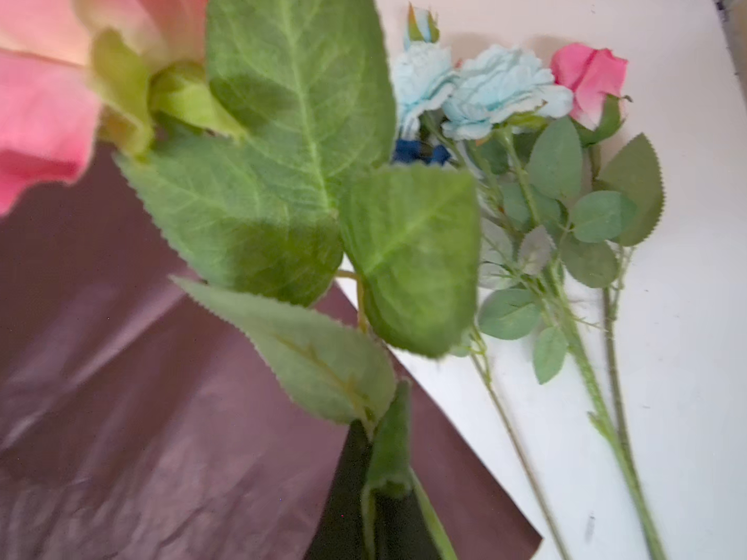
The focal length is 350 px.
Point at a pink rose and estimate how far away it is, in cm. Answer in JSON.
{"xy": [589, 69], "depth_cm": 23.4}
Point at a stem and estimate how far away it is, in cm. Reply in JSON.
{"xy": [484, 371], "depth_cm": 23.3}
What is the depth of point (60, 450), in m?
0.224
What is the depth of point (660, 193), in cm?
23.3
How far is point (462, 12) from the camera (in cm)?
29.5
